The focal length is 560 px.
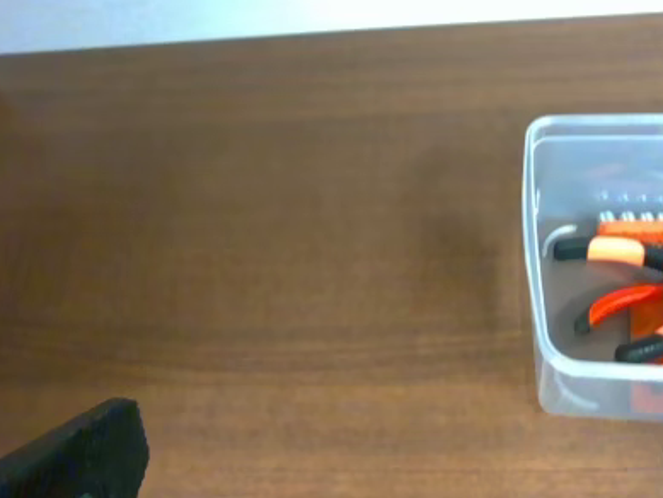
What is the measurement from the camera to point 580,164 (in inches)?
14.81

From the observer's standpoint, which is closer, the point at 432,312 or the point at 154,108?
the point at 432,312

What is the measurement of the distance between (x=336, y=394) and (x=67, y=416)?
0.616 ft

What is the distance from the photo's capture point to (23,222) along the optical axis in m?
0.54

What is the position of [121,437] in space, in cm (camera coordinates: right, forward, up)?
(-3.3, 9.6, -3.0)

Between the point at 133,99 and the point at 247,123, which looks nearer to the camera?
the point at 247,123

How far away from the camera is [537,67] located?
0.54 meters

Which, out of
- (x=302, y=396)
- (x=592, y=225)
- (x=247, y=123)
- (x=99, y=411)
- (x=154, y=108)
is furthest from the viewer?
(x=154, y=108)

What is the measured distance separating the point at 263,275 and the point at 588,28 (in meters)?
0.44

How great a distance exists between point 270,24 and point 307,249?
0.33m

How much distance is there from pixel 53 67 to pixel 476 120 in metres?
0.50

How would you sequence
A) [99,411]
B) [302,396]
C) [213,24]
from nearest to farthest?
[99,411] < [302,396] < [213,24]

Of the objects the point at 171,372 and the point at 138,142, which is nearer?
the point at 171,372

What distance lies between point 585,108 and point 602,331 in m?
0.24

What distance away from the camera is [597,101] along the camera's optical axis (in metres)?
0.50

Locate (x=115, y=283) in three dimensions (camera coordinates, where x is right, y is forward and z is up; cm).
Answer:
(-17.1, 47.6, -2.8)

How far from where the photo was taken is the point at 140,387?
16.31 inches

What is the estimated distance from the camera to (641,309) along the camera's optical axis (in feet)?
1.19

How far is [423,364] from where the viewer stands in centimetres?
37.9

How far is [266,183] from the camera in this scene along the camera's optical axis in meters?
0.51

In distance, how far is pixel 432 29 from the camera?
60.9cm

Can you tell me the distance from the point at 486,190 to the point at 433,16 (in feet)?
0.87

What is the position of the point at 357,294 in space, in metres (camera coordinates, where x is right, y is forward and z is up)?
(0.021, 0.424, -0.034)
